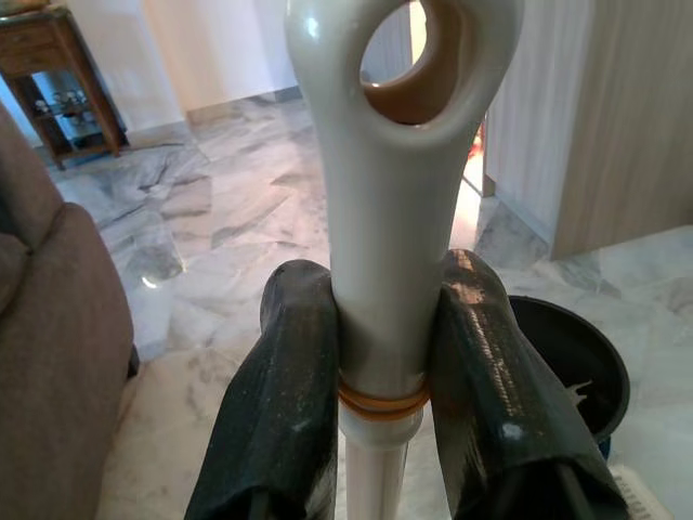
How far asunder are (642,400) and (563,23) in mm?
794

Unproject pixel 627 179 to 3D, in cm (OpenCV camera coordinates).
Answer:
(69.3, -19.6, 110.7)

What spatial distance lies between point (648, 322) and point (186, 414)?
1071 mm

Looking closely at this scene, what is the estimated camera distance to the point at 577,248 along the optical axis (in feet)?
3.983

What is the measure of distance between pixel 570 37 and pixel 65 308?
114.5 cm

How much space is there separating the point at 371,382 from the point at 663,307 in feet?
3.939

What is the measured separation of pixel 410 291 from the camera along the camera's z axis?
0.244ft

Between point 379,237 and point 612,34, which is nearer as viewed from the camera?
point 379,237

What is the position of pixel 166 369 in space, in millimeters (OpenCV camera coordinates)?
(-466, 284, 1120)

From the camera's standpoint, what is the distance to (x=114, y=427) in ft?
2.980

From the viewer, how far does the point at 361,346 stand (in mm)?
83

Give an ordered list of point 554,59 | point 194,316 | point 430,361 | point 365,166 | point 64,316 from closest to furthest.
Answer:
point 365,166 < point 430,361 < point 64,316 < point 554,59 < point 194,316

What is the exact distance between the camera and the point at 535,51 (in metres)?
1.057

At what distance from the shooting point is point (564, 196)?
109.4cm

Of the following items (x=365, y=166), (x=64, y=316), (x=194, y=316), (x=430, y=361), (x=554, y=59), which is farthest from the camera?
(x=194, y=316)

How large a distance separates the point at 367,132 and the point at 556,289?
1.199 metres

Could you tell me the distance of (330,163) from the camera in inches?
2.55

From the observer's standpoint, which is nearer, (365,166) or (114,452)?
(365,166)

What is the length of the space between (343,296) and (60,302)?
3.024 feet

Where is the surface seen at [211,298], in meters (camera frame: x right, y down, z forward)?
(-0.409, 0.120, 1.308)

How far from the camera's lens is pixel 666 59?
932mm

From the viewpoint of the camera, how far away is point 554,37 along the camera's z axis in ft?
3.203
